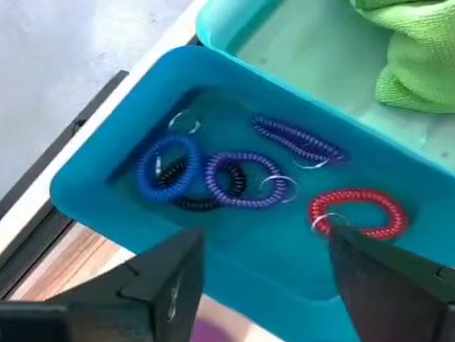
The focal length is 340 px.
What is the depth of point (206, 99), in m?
0.226
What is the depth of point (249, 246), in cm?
23.4
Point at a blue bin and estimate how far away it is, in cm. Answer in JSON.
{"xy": [268, 278], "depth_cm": 23.5}
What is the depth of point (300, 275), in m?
0.235
